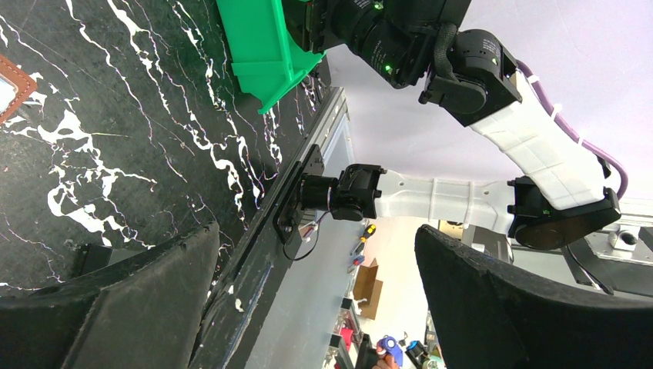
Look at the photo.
[INFO] depth reading for pixel (624, 276) (centimetres): 71.2
[INFO] pixel (594, 141) vs pixel (579, 301) closest: pixel (579, 301)
[INFO] measured depth of pixel (25, 285) (centimetres): 21.7
[INFO] pixel (587, 81) depth estimate (centimetres): 58.6
[INFO] pixel (363, 111) distance from pixel (594, 141) (centimetres): 48.2
[INFO] depth of pixel (363, 111) (centimetres): 80.3
